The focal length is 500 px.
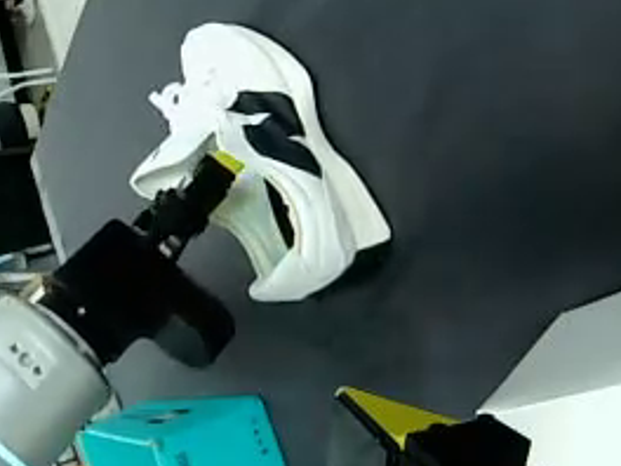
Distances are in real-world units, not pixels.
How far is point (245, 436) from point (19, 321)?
1.307 feet

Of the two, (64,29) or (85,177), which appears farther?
(64,29)

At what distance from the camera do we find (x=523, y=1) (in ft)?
0.94

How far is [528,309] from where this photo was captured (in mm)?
341

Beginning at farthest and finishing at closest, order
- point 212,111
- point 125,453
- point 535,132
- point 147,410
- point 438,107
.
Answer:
point 125,453
point 147,410
point 212,111
point 438,107
point 535,132

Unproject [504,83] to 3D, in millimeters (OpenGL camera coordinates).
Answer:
(140, 97, -316)

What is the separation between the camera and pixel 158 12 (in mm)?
575

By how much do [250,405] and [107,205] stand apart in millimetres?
452

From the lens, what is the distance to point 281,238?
17.00 inches

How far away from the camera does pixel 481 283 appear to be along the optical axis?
366 millimetres

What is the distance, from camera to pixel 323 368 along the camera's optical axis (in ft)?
1.68

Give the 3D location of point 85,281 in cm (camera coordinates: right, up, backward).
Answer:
(-13.5, -3.1, -27.9)

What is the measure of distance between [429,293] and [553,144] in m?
0.16

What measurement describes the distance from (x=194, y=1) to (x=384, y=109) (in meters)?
0.28

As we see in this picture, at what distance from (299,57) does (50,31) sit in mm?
3085

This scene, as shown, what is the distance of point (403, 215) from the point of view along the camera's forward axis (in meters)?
0.41

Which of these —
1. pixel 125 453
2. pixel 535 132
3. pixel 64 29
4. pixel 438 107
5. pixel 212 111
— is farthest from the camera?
pixel 64 29

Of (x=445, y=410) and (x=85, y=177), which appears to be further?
(x=85, y=177)

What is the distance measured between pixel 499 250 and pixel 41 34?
352.3 cm

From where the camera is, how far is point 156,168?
0.40m

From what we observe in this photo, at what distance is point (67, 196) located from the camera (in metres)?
0.98

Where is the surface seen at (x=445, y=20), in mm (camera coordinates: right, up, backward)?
(107, 149, -332)

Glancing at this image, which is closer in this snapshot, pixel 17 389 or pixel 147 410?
pixel 17 389
